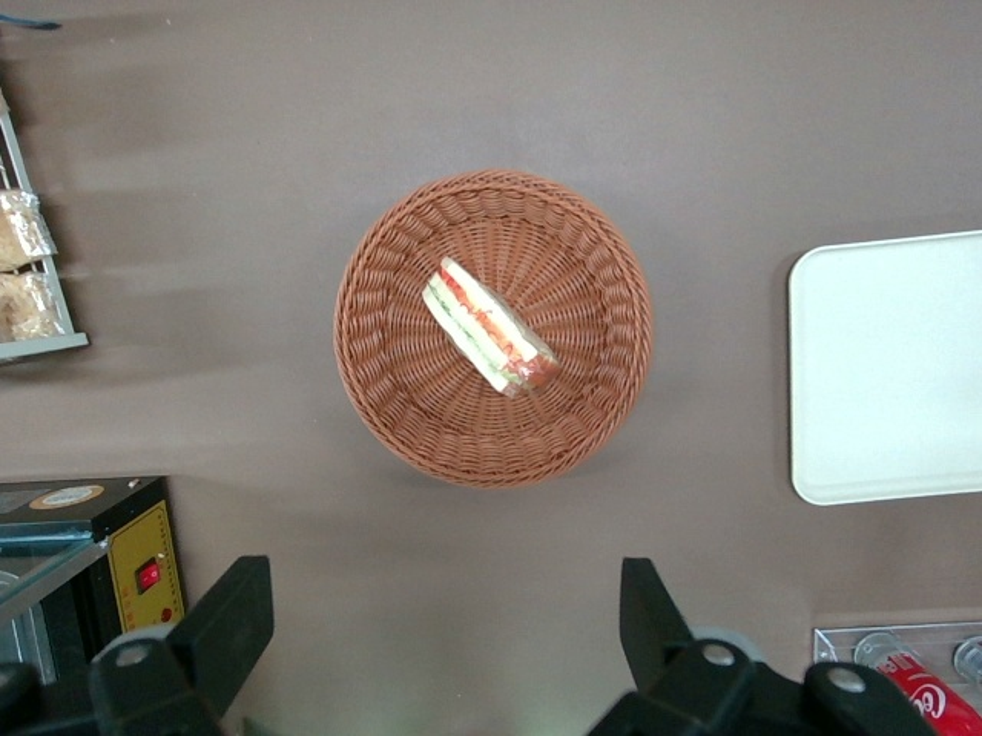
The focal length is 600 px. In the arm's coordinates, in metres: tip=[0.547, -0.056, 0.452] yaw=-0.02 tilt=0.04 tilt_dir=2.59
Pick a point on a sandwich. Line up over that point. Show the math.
Sandwich: at (484, 325)
Going straight down, the gripper lands at: (492, 384)
Gap right in the image ≈ -0.008 m
Gap up in the image ≈ 0.046 m
Image right, in the arm's axes = (cos(yaw), sin(yaw)) = (cos(-0.02), sin(-0.02)) = (1.000, -0.020)
Image up, in the arm's axes = (-sin(yaw), cos(yaw)) = (0.020, 1.000)
Move = gap right * image right + gap up * image up = -0.008 * (1.000, -0.020) + 0.046 * (0.020, 1.000) = (-0.007, 0.046) m
Goal = tip + move = (0.547, -0.056) + (-0.007, 0.046) = (0.540, -0.010) m
Length of the move = sqrt((-0.007)^2 + 0.046^2) = 0.047 m
Lined up before the move (within 0.02 m)? 0.047 >= 0.02, so no
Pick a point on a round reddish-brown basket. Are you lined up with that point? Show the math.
Round reddish-brown basket: at (385, 385)
Going straight down, the gripper lands at: (492, 384)
Gap right in the image ≈ -0.110 m
Gap up in the image ≈ -0.017 m
Image right, in the arm's axes = (cos(yaw), sin(yaw)) = (cos(-0.02), sin(-0.02)) = (1.000, -0.020)
Image up, in the arm's axes = (-sin(yaw), cos(yaw)) = (0.020, 1.000)
Move = gap right * image right + gap up * image up = -0.110 * (1.000, -0.020) + (-0.017) * (0.020, 1.000) = (-0.110, -0.015) m
Goal = tip + move = (0.547, -0.056) + (-0.110, -0.015) = (0.437, -0.071) m
Length of the move = sqrt((-0.110)^2 + (-0.015)^2) = 0.111 m
Lined up (within 0.02 m)? 0.111 >= 0.02, so no
